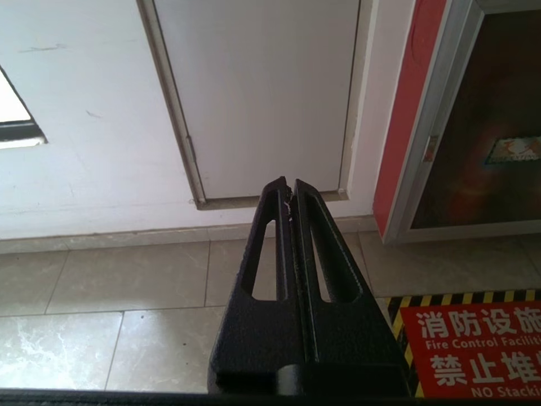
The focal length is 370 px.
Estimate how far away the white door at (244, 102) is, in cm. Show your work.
Actual span ~ 53.2 cm
Edges: (171, 102), (347, 102)
Span in pixels = 347 - 171 = 176 px
Distance from the camera = focal length * actual span / span in pixels = 370 * 53.2 / 176 = 111.8 cm
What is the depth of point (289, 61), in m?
1.02
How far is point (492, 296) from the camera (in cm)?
126.7
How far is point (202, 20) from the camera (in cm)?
93.5
